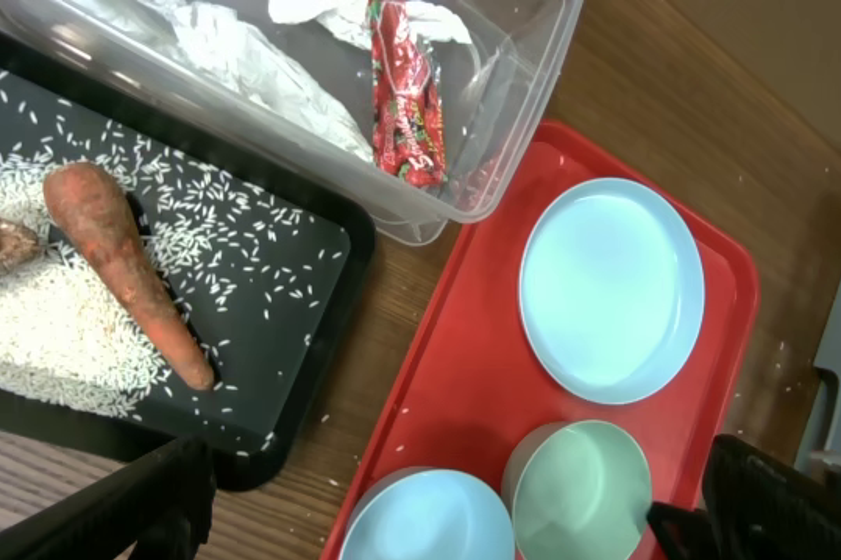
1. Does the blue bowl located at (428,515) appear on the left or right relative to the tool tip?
left
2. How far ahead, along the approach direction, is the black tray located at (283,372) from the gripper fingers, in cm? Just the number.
20.5
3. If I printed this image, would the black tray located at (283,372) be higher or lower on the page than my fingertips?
Higher
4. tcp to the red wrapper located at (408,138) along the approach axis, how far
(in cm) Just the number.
29.6
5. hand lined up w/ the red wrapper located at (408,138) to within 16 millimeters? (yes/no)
No
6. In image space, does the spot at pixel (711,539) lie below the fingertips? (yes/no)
Yes
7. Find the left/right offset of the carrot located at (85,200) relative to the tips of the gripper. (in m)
0.203 to the left
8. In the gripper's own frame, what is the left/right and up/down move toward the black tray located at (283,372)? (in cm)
11.9 to the left, 12.9 down
